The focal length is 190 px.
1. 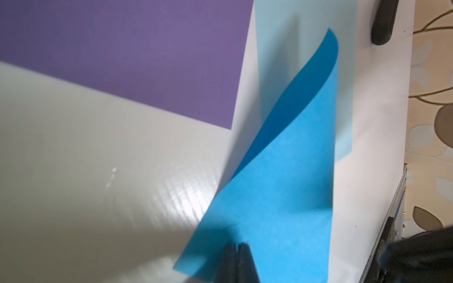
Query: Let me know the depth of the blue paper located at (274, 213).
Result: 11.2 cm
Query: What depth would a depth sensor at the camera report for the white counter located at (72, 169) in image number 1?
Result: 5.6 cm
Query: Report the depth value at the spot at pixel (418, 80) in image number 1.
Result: 44.2 cm
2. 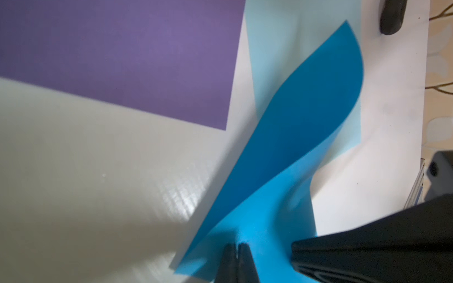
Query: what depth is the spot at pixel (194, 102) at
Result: 7.9 cm
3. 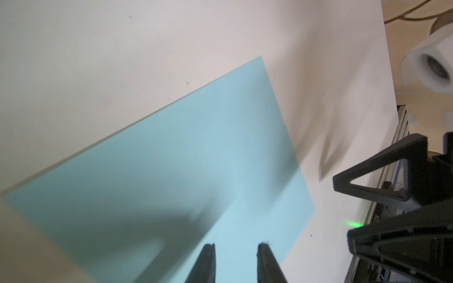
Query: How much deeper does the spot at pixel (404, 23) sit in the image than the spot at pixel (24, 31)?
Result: 28.1 cm
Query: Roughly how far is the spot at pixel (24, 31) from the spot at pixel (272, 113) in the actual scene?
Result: 12.9 cm
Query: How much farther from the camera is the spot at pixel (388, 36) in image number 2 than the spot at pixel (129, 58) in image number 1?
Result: 15.5 cm
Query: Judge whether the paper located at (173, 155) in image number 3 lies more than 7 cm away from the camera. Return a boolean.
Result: true
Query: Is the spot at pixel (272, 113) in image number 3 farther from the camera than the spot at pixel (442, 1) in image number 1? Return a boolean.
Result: false
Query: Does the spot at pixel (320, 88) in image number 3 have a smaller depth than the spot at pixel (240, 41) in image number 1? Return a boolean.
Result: false
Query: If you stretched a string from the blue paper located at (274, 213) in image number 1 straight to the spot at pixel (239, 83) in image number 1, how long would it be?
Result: 7.5 cm
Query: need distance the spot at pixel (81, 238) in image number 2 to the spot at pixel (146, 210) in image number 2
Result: 2.0 cm
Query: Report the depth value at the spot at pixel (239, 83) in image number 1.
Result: 9.0 cm
